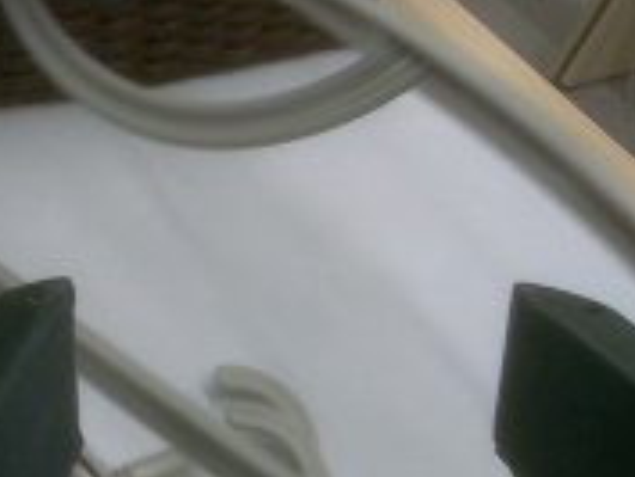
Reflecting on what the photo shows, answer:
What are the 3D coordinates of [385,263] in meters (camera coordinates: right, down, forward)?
(0.032, 0.013, 0.391)

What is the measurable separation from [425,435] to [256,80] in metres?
0.233

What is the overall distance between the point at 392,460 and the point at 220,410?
0.236ft

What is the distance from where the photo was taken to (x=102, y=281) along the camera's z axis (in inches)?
13.06

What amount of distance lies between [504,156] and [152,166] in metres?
0.210

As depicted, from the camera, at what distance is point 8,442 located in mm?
68

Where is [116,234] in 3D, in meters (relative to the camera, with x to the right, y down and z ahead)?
(-0.093, -0.002, 0.352)

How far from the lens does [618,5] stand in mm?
1705

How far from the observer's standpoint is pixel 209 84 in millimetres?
447

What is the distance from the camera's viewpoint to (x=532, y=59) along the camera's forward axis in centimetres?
189.0

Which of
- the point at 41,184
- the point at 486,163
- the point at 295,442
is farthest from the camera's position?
the point at 486,163

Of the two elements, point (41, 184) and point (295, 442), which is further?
point (41, 184)

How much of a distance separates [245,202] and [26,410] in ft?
1.048

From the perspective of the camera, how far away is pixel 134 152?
39.2 cm

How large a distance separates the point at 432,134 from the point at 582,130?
0.134 metres

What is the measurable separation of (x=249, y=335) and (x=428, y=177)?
0.161m

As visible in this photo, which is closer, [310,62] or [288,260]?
[288,260]

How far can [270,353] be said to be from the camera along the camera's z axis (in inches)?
13.13

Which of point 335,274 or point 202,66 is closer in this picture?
point 335,274

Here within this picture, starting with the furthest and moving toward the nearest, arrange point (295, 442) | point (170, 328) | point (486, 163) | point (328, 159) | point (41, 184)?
1. point (486, 163)
2. point (328, 159)
3. point (41, 184)
4. point (170, 328)
5. point (295, 442)

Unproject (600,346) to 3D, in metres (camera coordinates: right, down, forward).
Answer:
(0.030, 0.012, 0.086)

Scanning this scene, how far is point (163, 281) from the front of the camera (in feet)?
1.122

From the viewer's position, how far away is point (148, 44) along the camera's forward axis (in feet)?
1.341
